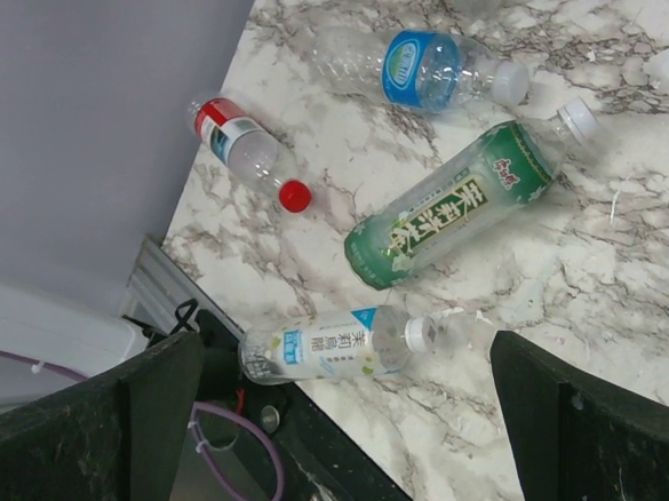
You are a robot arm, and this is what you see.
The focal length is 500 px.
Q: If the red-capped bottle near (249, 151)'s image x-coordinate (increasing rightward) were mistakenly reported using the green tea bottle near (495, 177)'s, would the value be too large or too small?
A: Too large
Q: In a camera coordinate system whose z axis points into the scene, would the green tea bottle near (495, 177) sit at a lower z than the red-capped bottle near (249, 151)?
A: Yes
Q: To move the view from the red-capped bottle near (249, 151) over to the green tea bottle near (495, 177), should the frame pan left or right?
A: Right
